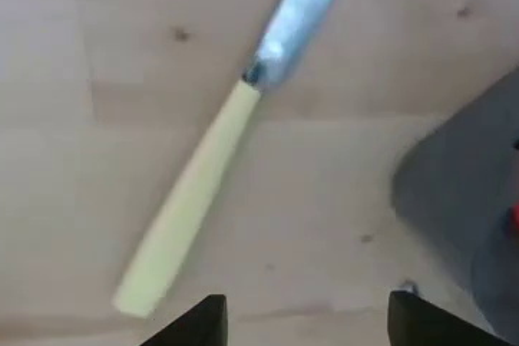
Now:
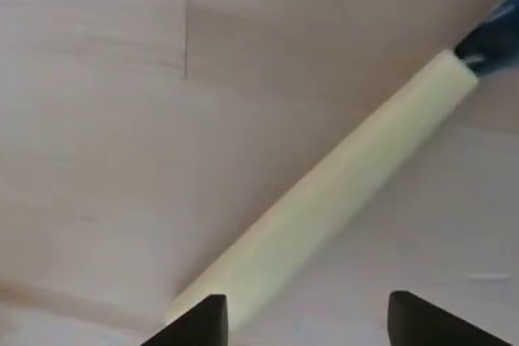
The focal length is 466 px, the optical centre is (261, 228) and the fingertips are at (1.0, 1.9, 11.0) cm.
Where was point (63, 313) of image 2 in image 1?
[27, 338]
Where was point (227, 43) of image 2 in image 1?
[116, 99]
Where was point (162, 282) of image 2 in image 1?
[100, 284]
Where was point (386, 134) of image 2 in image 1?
[220, 133]
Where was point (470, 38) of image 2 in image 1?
[250, 68]
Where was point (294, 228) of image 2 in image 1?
[182, 208]
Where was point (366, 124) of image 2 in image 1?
[209, 133]
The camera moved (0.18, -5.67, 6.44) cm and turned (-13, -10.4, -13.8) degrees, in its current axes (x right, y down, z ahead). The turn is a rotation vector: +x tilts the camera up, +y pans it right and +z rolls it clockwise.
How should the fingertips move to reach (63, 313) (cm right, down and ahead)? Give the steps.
Same point in image 1: (27, 338)
Lens distortion: small
With the camera's turn undone = (27, 338) rotated by (13, 10.4, 13.8) degrees = (122, 183)
Disparity in y = 183 − 313 = -130 px
Pixels from centre = 183 − 228 = -45 px
Depth = (focal length × move down − pixels from centre × move ahead) / disparity = (466 × (-5.67) − (-45) × 6.44) / (-130) = (-2642.22 − (-289.8)) / (-130) = -2352.42 / (-130) = 18.1 cm
Right of the camera = (x − centre x) × depth / focal length = (63 − 261) × 18.1 / 466 = -7.7 cm
Down from the camera = (y − centre y) × depth / focal length = (313 − 228) × 18.1 / 466 = 3.3 cm
From the fingertips = (right, down, depth) − fingertips = (-7.7, 3.3, 18.1) − (1.0, 1.9, 11.0) = (-8.7, 1.4, 7.1) cm
Would the fingertips close on that exact spot? no
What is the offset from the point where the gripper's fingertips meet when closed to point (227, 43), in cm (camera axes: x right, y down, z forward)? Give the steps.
Same point in image 1: (116, 99)
Lens distortion: small
With the camera's turn undone = (116, 99) rotated by (13, 10.4, 13.8) degrees = (244, -41)
Disparity in y = -41 − 43 = -84 px
Pixels from centre = -41 − 228 = -269 px
Depth = (focal length × move down − pixels from centre × move ahead) / disparity = (466 × (-5.67) − (-269) × 6.44) / (-84) = (-2642.22 − (-1732.36)) / (-84) = -909.86 / (-84) = 10.8 cm
Right of the camera = (x − centre x) × depth / focal length = (227 − 261) × 10.8 / 466 = -0.8 cm
Down from the camera = (y − centre y) × depth / focal length = (43 − 228) × 10.8 / 466 = -4.3 cm
From the fingertips = (right, down, depth) − fingertips = (-0.8, -4.3, 10.8) − (1.0, 1.9, 11.0) = (-1.8, -6.2, -0.2) cm
Would the fingertips close on that exact spot? no
